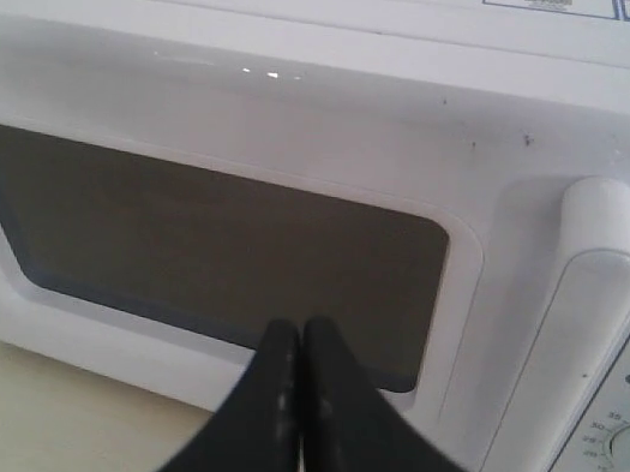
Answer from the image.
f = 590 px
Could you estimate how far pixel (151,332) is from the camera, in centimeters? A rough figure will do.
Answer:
approximately 32 centimeters
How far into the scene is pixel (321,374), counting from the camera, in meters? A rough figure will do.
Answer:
approximately 0.10 meters
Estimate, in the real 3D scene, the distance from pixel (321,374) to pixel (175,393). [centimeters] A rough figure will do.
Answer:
approximately 27 centimeters
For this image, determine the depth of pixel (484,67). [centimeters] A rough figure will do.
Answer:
approximately 18 centimeters
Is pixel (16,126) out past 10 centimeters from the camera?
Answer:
yes
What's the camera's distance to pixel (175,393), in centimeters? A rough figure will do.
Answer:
approximately 34 centimeters
